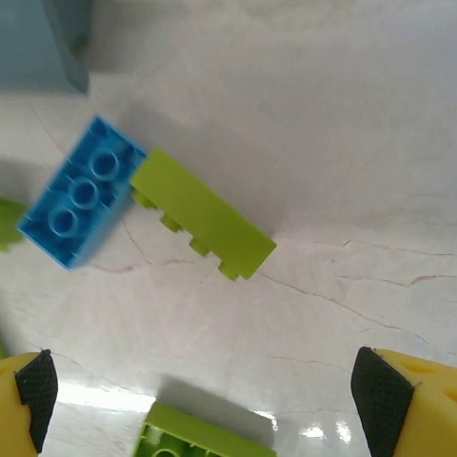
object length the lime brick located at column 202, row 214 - 6.2 cm
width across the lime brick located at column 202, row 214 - 1.9 cm
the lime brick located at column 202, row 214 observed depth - 15.0 cm
